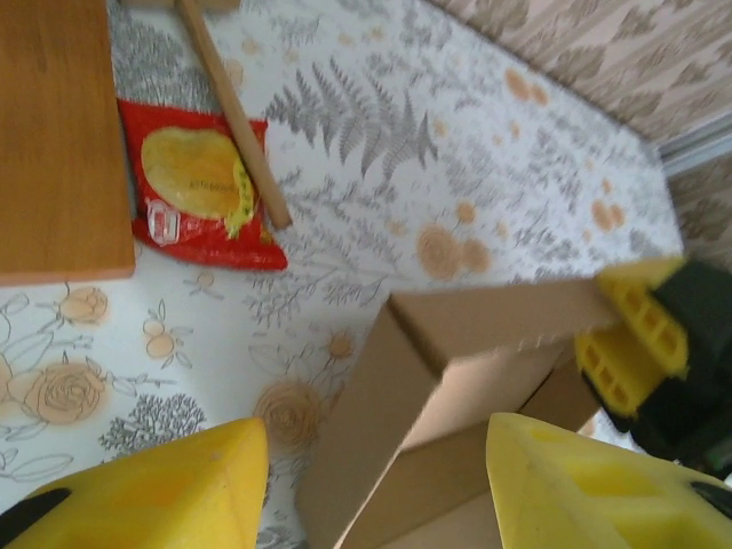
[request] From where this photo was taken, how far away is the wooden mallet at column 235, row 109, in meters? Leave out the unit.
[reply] 0.258
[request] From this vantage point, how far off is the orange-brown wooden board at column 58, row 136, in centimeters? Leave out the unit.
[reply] 20.5
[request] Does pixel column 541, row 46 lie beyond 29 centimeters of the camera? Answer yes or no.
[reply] yes
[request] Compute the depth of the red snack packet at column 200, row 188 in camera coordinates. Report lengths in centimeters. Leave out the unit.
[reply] 22.9
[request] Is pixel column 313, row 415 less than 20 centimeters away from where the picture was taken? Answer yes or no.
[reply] no
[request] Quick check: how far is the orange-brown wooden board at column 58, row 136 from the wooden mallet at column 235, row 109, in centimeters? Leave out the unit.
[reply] 9.1
